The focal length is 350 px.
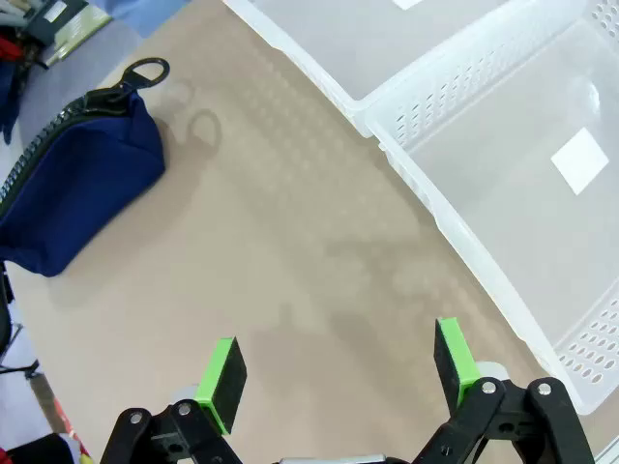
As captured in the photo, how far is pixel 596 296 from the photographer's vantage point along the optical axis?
201mm

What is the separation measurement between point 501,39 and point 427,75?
7.6 centimetres

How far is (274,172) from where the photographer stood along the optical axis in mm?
263

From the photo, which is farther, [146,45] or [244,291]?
[146,45]

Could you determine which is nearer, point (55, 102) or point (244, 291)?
point (244, 291)

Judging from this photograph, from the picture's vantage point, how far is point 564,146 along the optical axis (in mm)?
216

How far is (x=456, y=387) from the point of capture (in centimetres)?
9.6

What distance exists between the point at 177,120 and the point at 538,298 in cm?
32.7

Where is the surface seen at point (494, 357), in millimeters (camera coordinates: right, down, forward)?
(130, 85, 217)

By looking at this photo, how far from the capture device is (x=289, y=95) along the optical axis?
0.268m

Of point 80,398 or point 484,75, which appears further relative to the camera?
point 80,398

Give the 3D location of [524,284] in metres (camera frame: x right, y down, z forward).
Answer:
(0.149, 0.033, 0.215)

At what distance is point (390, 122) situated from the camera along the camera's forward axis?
0.635ft

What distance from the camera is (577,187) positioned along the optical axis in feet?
0.694

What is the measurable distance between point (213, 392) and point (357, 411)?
0.535ft

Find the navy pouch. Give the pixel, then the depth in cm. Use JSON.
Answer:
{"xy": [73, 178], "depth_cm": 24.1}

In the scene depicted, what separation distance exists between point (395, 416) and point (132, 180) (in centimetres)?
28.2

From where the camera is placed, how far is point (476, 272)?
164mm

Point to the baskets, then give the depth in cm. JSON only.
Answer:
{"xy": [503, 222], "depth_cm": 22.2}
